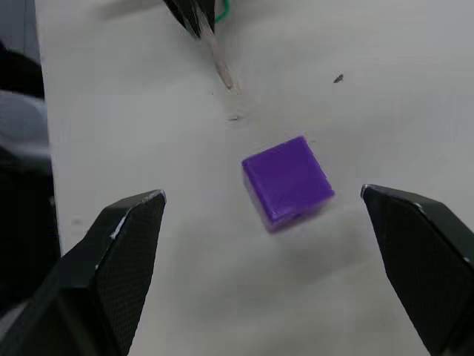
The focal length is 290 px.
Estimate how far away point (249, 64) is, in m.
0.171
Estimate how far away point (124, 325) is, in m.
0.066
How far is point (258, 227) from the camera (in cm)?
13.5
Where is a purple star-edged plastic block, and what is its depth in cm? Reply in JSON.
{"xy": [286, 182], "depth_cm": 11.9}
